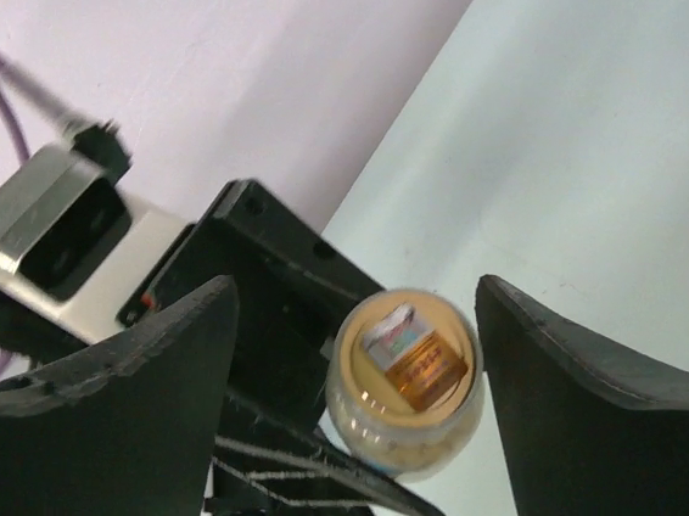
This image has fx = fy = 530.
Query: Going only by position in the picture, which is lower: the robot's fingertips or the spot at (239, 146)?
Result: the robot's fingertips
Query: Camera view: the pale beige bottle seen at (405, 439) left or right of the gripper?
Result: right
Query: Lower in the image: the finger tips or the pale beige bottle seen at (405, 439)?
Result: the pale beige bottle seen at (405, 439)
